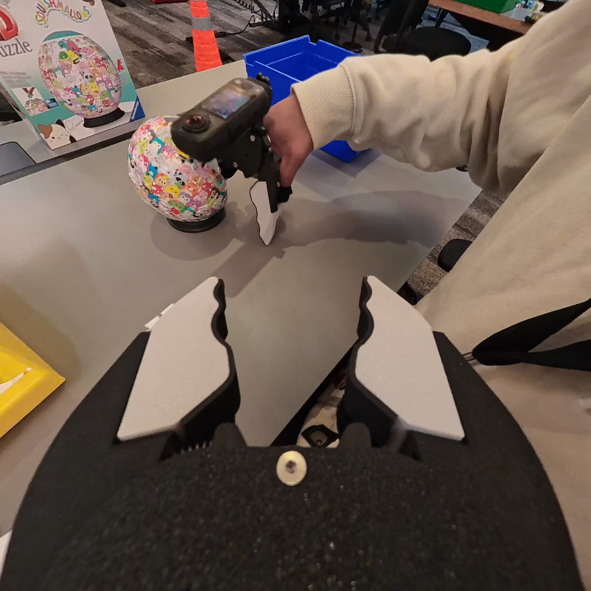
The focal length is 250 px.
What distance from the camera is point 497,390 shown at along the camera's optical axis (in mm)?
204

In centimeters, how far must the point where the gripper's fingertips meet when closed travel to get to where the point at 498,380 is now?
19.7

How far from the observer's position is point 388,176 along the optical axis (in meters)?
0.495

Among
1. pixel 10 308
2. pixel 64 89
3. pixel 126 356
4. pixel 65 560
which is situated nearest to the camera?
pixel 65 560

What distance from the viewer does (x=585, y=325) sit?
14.8 cm

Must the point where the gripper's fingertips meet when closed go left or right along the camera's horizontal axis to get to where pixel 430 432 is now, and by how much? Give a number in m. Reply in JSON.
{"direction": "right", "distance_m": 0.033}

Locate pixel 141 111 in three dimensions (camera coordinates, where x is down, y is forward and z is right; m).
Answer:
(-0.390, 0.525, -0.326)

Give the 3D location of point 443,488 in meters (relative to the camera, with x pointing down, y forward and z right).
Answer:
(0.036, 0.046, 0.028)

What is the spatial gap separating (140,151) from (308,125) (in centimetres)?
19.8

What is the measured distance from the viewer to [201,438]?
0.067 m

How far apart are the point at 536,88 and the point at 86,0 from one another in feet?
2.066

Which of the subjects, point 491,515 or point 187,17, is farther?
point 187,17

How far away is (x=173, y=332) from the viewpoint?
0.288 ft

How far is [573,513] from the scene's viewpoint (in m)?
0.145

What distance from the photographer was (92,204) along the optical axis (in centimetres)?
39.6

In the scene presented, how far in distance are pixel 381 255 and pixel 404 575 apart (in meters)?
0.387

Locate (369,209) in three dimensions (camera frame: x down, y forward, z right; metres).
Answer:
(-0.153, 0.442, 0.132)

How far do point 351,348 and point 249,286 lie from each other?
0.158m

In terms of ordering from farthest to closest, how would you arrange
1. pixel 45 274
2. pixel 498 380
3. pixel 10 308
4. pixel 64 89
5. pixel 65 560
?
1. pixel 64 89
2. pixel 45 274
3. pixel 10 308
4. pixel 498 380
5. pixel 65 560

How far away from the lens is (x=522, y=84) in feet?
0.833

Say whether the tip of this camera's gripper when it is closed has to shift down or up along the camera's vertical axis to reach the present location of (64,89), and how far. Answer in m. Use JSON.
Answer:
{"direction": "up", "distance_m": 0.340}

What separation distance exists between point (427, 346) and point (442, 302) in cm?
25.0

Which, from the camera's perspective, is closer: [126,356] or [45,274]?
[126,356]

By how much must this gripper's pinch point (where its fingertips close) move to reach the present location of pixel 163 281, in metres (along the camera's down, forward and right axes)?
(-0.010, 0.193, -0.178)

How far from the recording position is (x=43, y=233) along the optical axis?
359 mm

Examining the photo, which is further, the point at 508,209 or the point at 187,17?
the point at 187,17

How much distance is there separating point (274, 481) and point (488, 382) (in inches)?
9.60
